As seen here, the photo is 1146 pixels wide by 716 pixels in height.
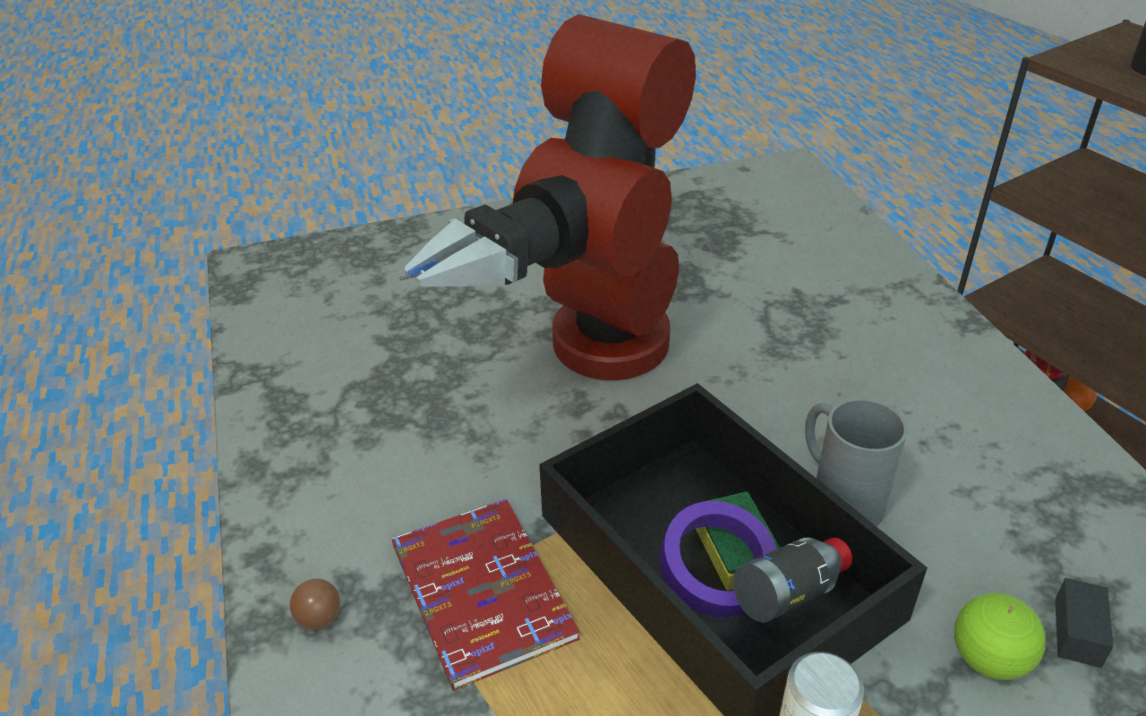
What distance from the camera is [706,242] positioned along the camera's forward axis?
138.8 cm

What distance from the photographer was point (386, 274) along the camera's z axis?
134.1 cm

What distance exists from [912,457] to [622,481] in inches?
12.27

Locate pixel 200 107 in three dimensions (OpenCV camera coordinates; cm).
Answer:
(-131.2, -88.0, 350.0)

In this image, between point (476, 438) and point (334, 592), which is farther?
point (476, 438)

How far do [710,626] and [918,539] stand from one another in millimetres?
237

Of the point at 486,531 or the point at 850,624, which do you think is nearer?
the point at 850,624

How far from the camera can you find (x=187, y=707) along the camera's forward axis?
1696 mm

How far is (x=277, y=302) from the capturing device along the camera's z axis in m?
1.297

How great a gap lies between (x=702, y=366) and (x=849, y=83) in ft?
8.876

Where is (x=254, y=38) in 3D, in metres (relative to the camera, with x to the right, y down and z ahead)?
(-1.272, -1.276, 3.977)

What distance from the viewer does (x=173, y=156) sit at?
10.587 ft

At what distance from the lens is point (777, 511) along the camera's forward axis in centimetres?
99.7

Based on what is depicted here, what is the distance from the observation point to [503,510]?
3.267 ft

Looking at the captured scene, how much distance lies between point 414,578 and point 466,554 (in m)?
0.055

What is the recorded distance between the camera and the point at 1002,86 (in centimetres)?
351.7

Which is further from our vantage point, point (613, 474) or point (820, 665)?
point (613, 474)
